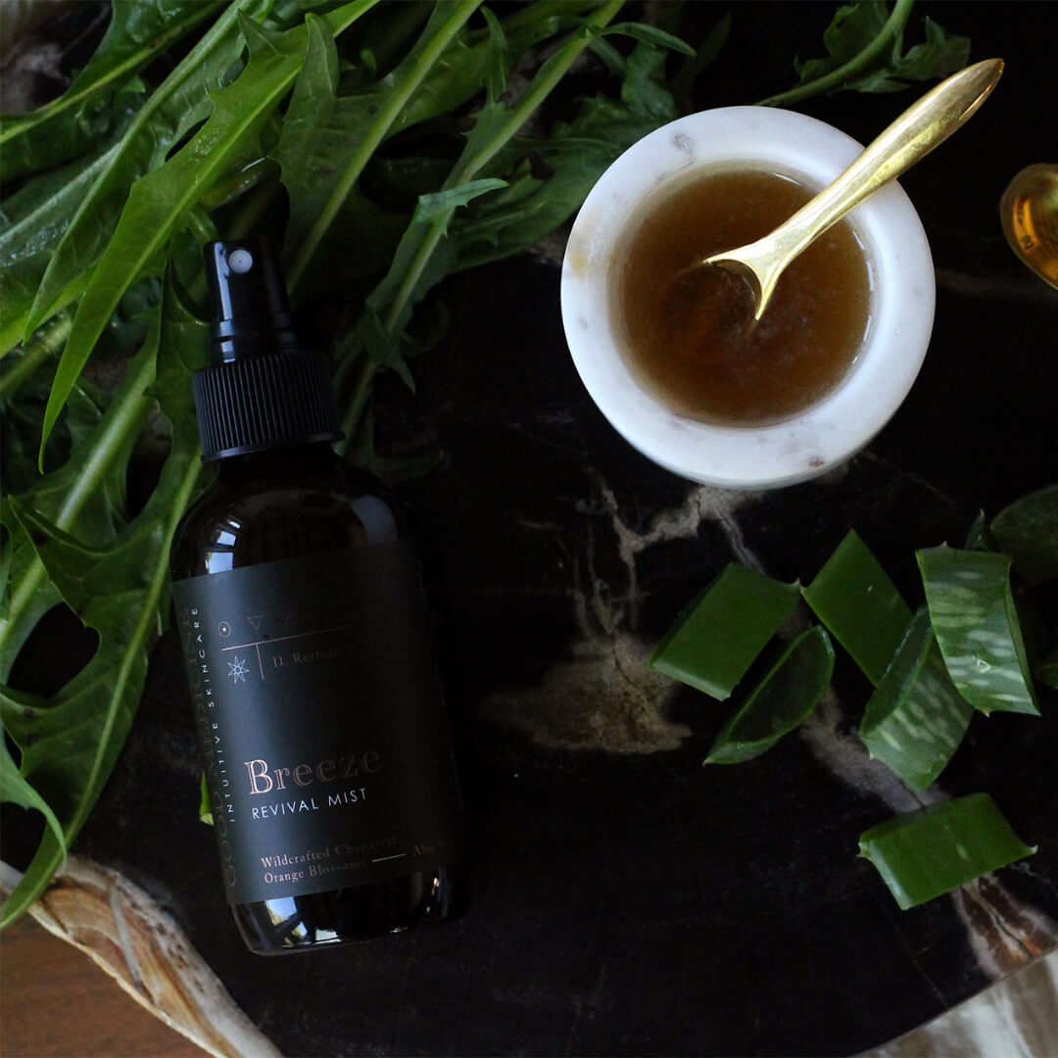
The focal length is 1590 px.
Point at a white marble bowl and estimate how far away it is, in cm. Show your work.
Position in the image: (857, 386)
Edge pixels: (657, 129), (835, 462)
Size in the image = sqrt((835 - 657)^2 + (462 - 129)^2) = 378 px
True size ≈ 7.1 cm
Distance from the camera = focal length * true size / size in the image = 1590 * 7.1 / 378 = 29.9 cm
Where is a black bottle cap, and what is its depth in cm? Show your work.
Position in the image: (259, 361)
Edge pixels: (237, 241), (273, 447)
Size in the image = sqrt((273 - 237)^2 + (447 - 241)^2) = 209 px
True size ≈ 3.8 cm
Distance from the camera = focal length * true size / size in the image = 1590 * 3.8 / 209 = 28.9 cm
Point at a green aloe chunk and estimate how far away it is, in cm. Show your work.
Position in the image: (940, 846)
Edge pixels: (873, 863), (1013, 830)
Size in the image = sqrt((1013 - 873)^2 + (863 - 830)^2) = 144 px
True size ≈ 2.9 cm
Distance from the camera = focal length * true size / size in the image = 1590 * 2.9 / 144 = 32.0 cm
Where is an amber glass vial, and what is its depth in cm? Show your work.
Position in the image: (309, 648)
Edge pixels: (235, 246), (357, 938)
Size in the image = sqrt((357 - 235)^2 + (938 - 246)^2) = 703 px
True size ≈ 13.1 cm
Distance from the camera = focal length * true size / size in the image = 1590 * 13.1 / 703 = 29.6 cm
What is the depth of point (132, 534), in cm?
32.3
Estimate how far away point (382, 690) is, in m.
0.30
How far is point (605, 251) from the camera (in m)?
0.30
